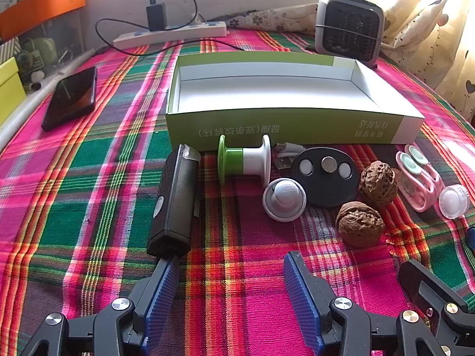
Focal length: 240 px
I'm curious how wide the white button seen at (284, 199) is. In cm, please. 2.6 centimetres.
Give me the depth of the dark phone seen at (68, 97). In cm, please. 24.7 centimetres.
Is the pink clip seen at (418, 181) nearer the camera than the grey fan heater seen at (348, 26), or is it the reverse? The pink clip.
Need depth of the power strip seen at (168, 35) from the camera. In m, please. 0.419 metres.
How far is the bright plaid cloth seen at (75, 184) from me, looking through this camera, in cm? 16.4 centimetres.
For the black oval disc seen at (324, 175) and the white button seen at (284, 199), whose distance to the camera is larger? The black oval disc.
